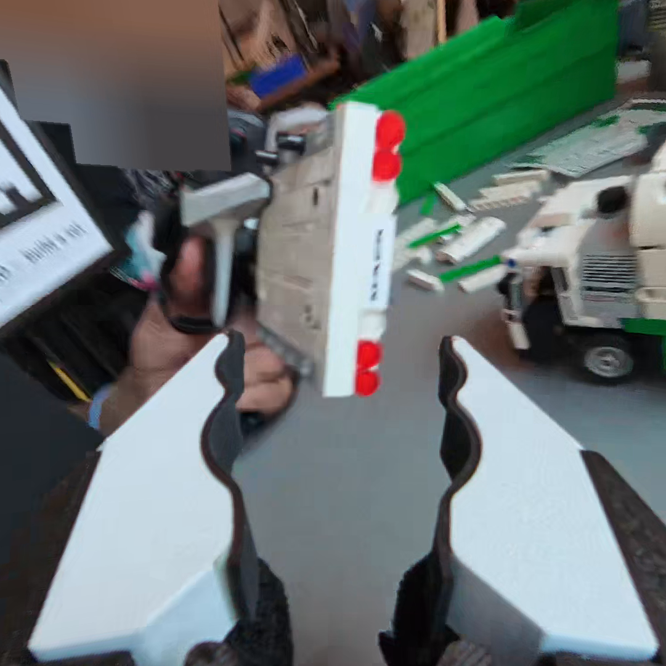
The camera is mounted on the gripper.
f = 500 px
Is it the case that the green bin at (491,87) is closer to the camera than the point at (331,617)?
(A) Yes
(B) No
B
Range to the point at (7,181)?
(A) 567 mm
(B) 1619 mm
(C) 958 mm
A
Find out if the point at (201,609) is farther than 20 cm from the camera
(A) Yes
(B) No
B
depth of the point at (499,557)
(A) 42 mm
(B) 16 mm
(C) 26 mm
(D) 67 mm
D
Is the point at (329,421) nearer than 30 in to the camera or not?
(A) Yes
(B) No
A
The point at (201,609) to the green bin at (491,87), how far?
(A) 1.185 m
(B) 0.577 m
B
